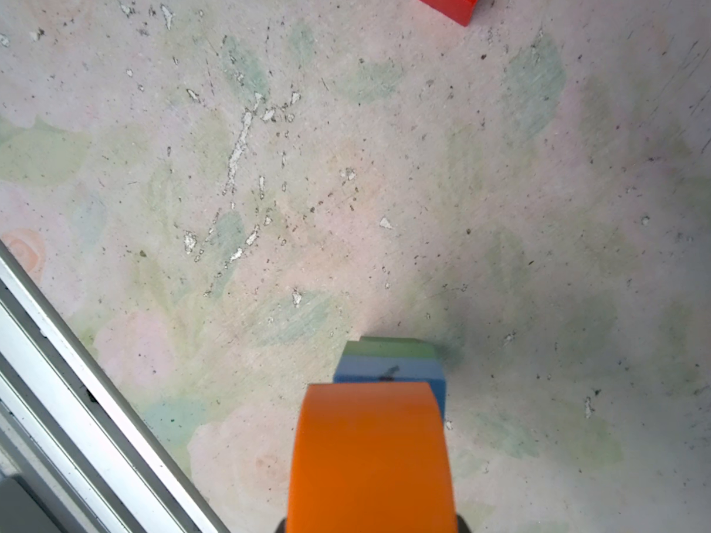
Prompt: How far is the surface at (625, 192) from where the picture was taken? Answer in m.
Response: approximately 0.212 meters

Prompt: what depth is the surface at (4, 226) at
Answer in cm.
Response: approximately 23.4 centimeters

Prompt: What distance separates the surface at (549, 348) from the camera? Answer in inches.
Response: approximately 8.6 inches

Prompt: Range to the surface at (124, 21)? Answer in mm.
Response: approximately 224 millimeters

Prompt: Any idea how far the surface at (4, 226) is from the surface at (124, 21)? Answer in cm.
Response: approximately 12.7 centimeters

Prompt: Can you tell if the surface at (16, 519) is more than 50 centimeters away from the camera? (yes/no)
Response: no

